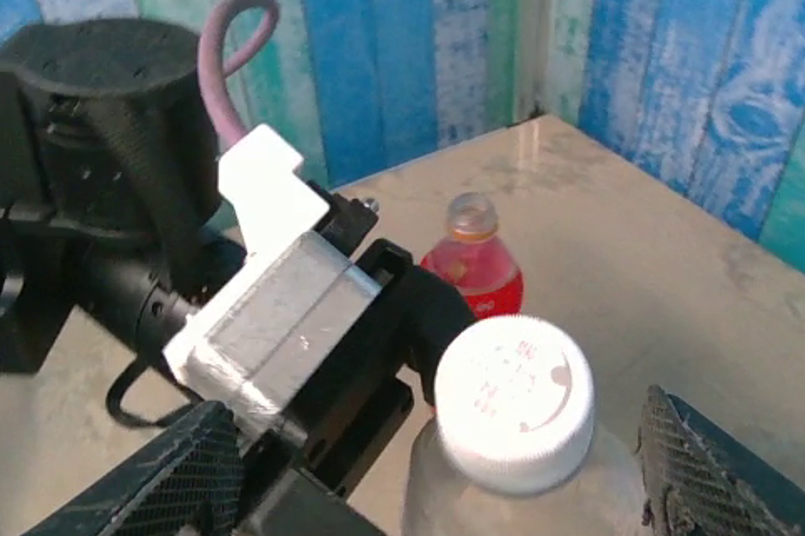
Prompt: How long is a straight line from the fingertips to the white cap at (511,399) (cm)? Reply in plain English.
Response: The straight-line distance between the gripper tips and the white cap at (511,399) is 2.7 cm.

